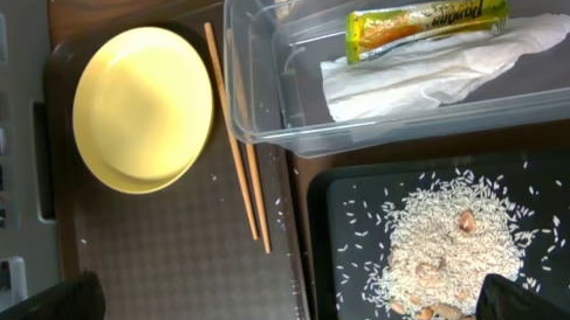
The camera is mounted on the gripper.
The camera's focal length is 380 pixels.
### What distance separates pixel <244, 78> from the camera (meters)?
Pixel <244, 78> has a depth from the camera of 0.296 meters.

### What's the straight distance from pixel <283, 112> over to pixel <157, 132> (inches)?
The direct distance between pixel <283, 112> and pixel <157, 132> works out to 6.1 inches.

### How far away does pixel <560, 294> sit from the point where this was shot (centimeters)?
In camera coordinates, pixel <560, 294> has a depth of 30.6 centimeters.

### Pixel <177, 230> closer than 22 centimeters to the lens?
no

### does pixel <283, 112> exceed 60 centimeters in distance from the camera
no

